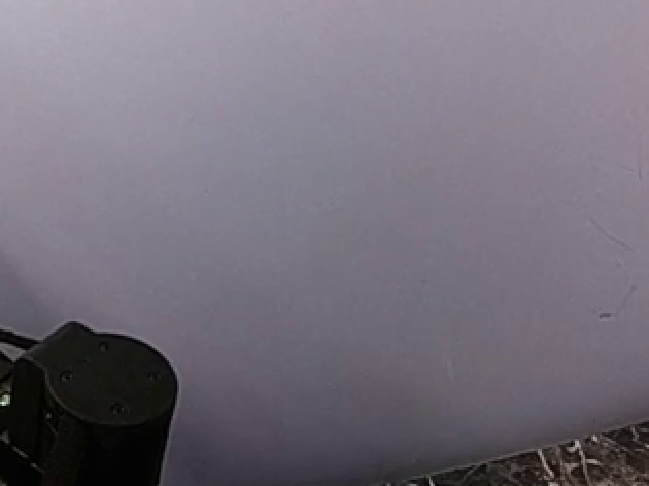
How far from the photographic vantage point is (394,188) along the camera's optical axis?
63.3 centimetres

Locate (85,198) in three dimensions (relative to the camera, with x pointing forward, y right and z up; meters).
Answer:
(0.596, -0.209, 0.041)

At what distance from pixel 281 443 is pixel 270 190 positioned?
0.259 meters

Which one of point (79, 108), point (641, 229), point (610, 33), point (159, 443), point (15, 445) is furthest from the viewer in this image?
point (641, 229)

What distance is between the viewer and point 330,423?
0.696 m

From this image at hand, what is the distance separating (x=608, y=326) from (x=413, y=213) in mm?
261

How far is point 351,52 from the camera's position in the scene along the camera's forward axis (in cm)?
59.0

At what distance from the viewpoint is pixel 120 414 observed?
10.33 inches

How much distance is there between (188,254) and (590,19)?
16.76 inches

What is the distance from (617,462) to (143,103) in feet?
1.830

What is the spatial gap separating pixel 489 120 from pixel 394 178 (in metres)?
0.102

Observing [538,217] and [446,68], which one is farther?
[538,217]

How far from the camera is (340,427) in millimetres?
699

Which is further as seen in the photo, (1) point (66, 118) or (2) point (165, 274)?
(2) point (165, 274)

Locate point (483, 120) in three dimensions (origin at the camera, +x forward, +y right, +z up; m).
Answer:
(0.624, 0.142, 0.113)

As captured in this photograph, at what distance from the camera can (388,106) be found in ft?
2.000

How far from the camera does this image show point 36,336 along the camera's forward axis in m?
0.624

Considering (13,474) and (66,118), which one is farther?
(66,118)

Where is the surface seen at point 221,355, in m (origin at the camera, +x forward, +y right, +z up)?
(0.657, -0.098, -0.104)

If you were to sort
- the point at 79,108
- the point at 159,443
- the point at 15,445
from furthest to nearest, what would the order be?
1. the point at 79,108
2. the point at 15,445
3. the point at 159,443

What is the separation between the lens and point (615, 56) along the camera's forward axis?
62.0 cm

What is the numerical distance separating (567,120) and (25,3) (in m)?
0.496

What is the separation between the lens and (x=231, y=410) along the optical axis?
2.216 feet
